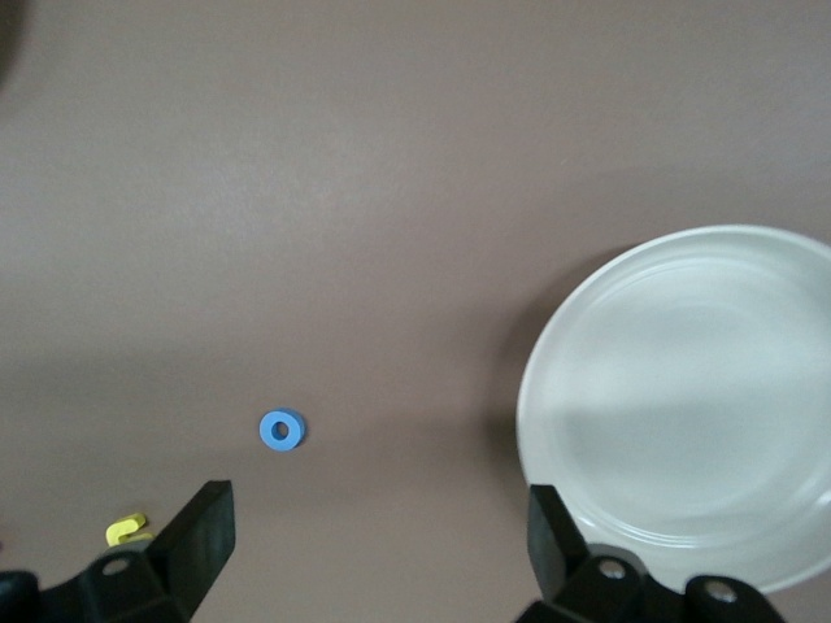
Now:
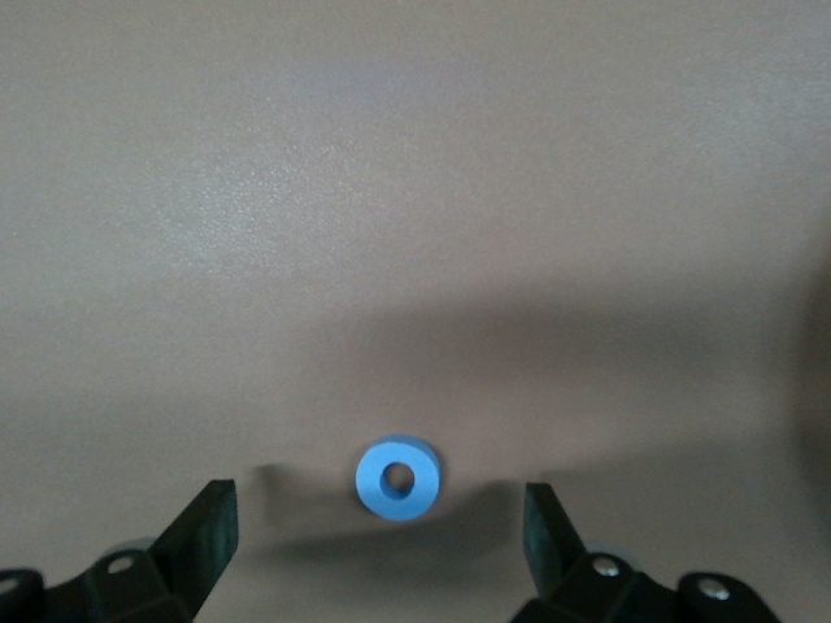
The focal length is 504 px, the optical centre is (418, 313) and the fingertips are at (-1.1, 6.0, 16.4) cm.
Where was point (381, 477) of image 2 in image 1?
[272, 428]
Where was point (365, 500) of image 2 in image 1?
[263, 439]
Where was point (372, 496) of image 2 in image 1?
[267, 437]
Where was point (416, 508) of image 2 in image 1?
[287, 445]
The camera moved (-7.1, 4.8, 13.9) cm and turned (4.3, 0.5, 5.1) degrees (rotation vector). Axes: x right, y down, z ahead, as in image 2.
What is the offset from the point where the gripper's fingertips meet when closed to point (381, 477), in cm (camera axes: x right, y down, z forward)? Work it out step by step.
Match in image 1: (272, 428)
Lens distortion: small
Without the rotation = (272, 428) rotated by (-4.3, -0.5, -5.1) degrees = (277, 482)
Disparity in x = 277 - 381 = -104 px
Pixels from centre = 277 - 418 = -141 px
Depth = (focal length * move right - pixels from centre * move ahead) / disparity = (504 * (-7.1) - (-141) * 13.9) / (-104) = (-3578.4 - (-1959.9)) / (-104) = -1618.5 / (-104) = 15.6 cm
Right of the camera = (x - centre x) * depth / focal length = (381 - 418) * 15.6 / 504 = -1.1 cm
Down from the camera = (y - centre y) * depth / focal length = (477 - 313) * 15.6 / 504 = 5.1 cm
Offset = (right, down, depth) - fingertips = (-1.1, 5.1, 15.6) - (-1.1, 6.0, 16.4) = (0.0, -0.9, -0.8) cm
Would the fingertips close on that exact spot? yes
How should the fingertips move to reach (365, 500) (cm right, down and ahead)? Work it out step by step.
Match in image 1: (263, 439)
Lens distortion: small
Without the rotation = (263, 439) rotated by (-4.3, -0.5, -5.1) degrees = (268, 494)
Disparity in x = 268 - 365 = -97 px
Pixels from centre = 268 - 418 = -150 px
Depth = (focal length * move right - pixels from centre * move ahead) / disparity = (504 * (-7.1) - (-150) * 13.9) / (-97) = (-3578.4 - (-2085)) / (-97) = -1493.4 / (-97) = 15.4 cm
Right of the camera = (x - centre x) * depth / focal length = (365 - 418) * 15.4 / 504 = -1.6 cm
Down from the camera = (y - centre y) * depth / focal length = (500 - 313) * 15.4 / 504 = 5.7 cm
Offset = (right, down, depth) - fingertips = (-1.6, 5.7, 15.4) - (-1.1, 6.0, 16.4) = (-0.5, -0.3, -1.0) cm
Would the fingertips close on that exact spot? yes
